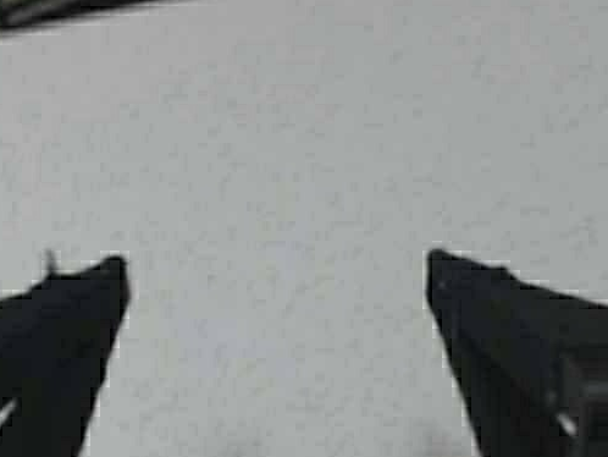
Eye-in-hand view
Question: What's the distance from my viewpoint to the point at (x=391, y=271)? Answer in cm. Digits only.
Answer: 46.6

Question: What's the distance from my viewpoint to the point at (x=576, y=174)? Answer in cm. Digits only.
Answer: 47.6

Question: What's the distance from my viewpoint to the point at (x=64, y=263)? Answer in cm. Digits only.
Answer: 51.0

